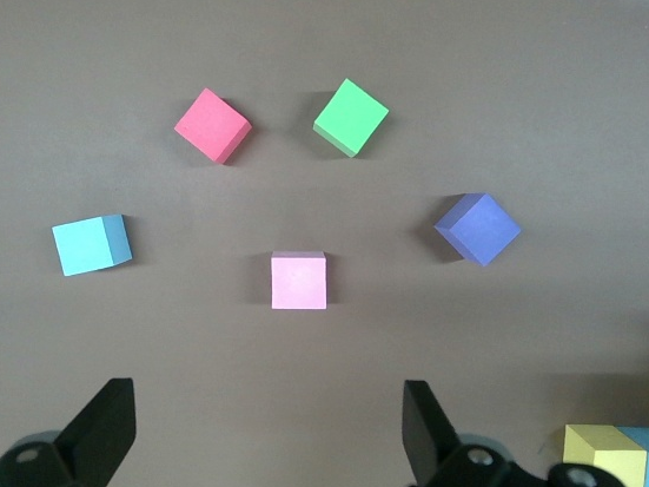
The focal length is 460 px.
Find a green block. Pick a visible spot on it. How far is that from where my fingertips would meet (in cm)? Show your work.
Where the fingertips would meet: pixel (268, 406), depth ≈ 16.4 cm
Green block: pixel (352, 116), depth ≈ 50.6 cm
Ahead = object depth - fingertip depth = 50.6 - 16.4 = 34.2 cm
Right of the fingertips ≈ 7.2 cm
Down from the fingertips ≈ -19.3 cm
Straight-line distance = sqrt(ahead^2 + right^2 + down^2) = sqrt(34.2^2 + 7.2^2 + (-19.3)^2) = 39.9 cm
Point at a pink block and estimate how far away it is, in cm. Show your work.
Pixel: (211, 125)
Edge pixels: (197, 146), (229, 106)
Size in pixels = sqrt((229 - 197)^2 + (146 - 106)^2) = 51 px
Physical size ≈ 5.8 cm
Distance = focal length * physical size / size in pixels = 460 * 5.8 / 51 = 52.3 cm
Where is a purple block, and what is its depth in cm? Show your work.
Pixel: (477, 225)
Edge pixels: (456, 205), (501, 250)
Size in pixels = sqrt((501 - 456)^2 + (250 - 205)^2) = 64 px
Physical size ≈ 7.4 cm
Distance = focal length * physical size / size in pixels = 460 * 7.4 / 64 = 53.2 cm
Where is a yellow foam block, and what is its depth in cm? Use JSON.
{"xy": [601, 446], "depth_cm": 55.4}
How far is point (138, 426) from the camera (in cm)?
60.4
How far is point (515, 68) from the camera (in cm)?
56.1
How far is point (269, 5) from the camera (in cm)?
55.4
